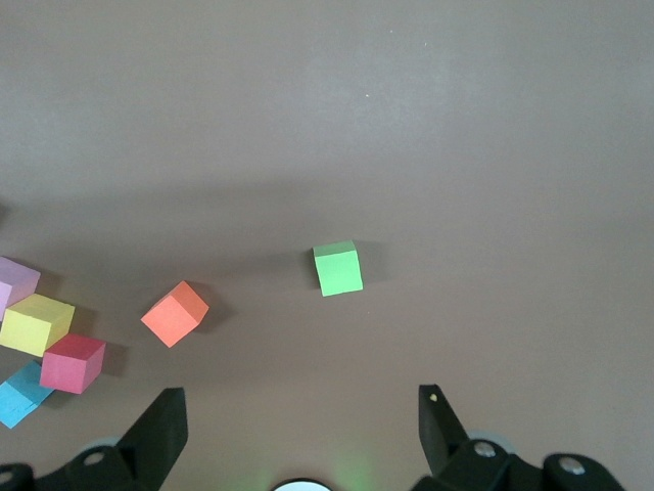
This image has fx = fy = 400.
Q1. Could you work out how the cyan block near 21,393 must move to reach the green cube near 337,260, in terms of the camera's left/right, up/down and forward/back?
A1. Right by 47.5 cm / up by 20.2 cm / back by 4.0 cm.

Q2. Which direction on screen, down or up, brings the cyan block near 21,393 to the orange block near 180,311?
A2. Up.

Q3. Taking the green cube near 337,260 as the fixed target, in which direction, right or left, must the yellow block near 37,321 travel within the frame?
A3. Right.

